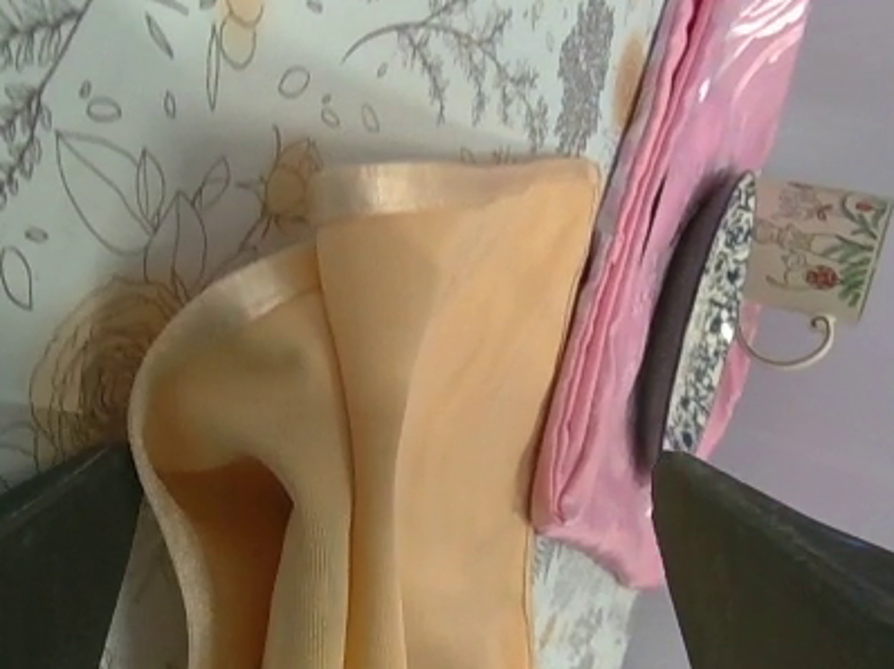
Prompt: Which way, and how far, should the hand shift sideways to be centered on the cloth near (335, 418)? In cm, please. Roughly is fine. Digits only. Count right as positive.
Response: -1

